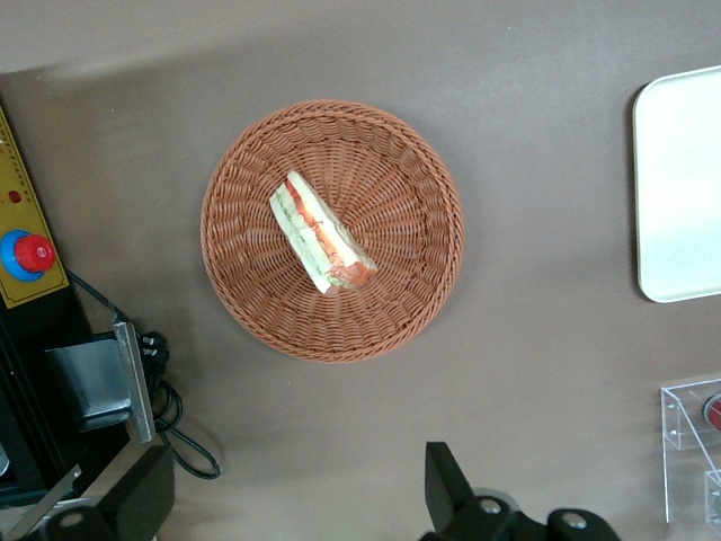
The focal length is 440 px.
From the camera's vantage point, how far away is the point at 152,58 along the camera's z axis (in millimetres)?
494

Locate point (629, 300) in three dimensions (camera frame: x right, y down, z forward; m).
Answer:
(0.336, 0.031, 0.549)

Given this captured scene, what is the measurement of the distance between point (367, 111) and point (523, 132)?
0.189 m

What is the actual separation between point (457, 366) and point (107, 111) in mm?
531

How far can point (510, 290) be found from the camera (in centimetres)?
54.9

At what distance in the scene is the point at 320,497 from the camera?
2.063 ft

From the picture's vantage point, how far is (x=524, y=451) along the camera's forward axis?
1.982 feet

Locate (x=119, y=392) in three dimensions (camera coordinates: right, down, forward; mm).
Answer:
(-297, 142, 529)

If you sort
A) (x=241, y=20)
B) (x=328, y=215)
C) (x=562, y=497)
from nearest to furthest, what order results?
(x=328, y=215), (x=241, y=20), (x=562, y=497)

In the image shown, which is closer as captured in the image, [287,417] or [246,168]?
[246,168]

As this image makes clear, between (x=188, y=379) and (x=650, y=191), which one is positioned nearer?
(x=650, y=191)

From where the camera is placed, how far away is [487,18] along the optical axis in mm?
477

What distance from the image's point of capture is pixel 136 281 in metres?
0.556

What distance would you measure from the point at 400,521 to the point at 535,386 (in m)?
0.280

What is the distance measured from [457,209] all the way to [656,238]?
0.854 ft

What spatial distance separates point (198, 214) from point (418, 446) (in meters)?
0.424

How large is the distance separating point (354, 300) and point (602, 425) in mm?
382

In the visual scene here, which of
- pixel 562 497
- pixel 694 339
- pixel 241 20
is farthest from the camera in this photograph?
pixel 562 497

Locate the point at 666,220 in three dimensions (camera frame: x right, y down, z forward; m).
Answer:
(0.363, -0.067, 0.521)

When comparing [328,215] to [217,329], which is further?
[217,329]

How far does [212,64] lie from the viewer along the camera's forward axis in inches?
19.43

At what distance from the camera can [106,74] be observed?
499 mm

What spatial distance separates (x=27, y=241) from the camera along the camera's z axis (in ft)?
1.576
